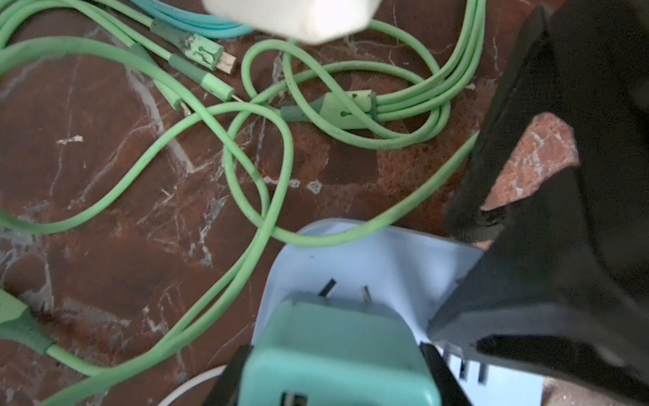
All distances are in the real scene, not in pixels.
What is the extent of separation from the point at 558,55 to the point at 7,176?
21.4 cm

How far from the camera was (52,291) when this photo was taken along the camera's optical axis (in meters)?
0.159

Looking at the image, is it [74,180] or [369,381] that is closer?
[369,381]

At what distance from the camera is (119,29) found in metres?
0.148

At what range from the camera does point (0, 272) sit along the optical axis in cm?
16.1

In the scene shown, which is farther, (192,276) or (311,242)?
(192,276)

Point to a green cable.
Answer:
[63, 223]

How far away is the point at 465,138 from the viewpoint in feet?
0.475

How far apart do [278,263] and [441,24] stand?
0.390ft

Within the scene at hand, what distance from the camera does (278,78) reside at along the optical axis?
0.150 m

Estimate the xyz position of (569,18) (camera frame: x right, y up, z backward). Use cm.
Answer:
(5.4, 3.8, -6.8)

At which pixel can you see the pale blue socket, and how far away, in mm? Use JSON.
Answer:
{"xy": [382, 255], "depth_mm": 116}

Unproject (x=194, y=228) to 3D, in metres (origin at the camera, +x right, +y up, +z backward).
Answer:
(-0.057, -0.010, -0.154)

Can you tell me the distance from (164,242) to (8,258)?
2.78 inches

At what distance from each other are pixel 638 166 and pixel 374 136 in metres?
0.109

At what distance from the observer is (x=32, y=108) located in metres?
0.159

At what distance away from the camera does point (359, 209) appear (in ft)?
0.487

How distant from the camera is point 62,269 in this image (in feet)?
0.521

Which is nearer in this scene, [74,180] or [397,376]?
[397,376]
